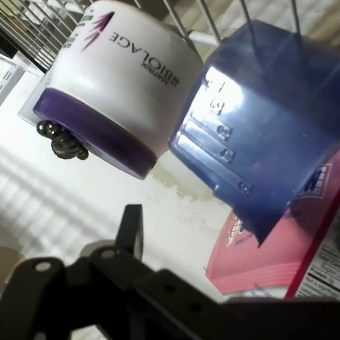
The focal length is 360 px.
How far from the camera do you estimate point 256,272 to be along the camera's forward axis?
0.723 feet

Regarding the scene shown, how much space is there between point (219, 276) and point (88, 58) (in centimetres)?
17.8

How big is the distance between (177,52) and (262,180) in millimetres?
107

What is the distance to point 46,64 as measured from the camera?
0.559m

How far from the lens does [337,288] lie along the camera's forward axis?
183mm

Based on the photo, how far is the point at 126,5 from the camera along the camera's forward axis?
221mm

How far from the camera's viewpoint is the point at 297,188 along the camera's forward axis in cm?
15.2

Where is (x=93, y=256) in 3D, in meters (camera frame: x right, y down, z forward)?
(-0.024, 0.027, 0.113)

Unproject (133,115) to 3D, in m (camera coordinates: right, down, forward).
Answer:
(-0.023, -0.034, 0.223)

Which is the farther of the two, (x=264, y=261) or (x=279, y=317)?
(x=264, y=261)

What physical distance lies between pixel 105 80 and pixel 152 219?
32.7 centimetres

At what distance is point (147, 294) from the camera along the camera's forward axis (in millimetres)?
88

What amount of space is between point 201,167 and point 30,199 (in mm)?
524

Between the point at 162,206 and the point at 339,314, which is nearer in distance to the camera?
the point at 339,314

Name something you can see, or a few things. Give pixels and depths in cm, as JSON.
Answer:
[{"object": "white jar", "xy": [131, 64], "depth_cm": 21.7}, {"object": "blue scoop", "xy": [265, 104], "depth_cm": 15.4}]

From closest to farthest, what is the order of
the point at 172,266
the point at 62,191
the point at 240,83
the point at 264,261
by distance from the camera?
the point at 240,83
the point at 264,261
the point at 172,266
the point at 62,191

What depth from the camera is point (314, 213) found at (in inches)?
7.76

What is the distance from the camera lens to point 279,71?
0.515 feet
